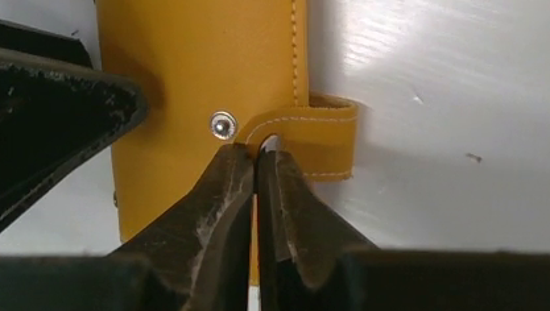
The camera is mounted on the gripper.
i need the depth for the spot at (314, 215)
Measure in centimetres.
roughly 9.9 cm
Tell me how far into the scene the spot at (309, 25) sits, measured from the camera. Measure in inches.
roughly 6.4 in
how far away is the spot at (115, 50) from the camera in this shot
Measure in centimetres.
roughly 17.6 cm
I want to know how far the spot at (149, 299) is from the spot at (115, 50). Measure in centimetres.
roughly 14.6 cm
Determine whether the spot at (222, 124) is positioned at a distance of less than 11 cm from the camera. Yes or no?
no
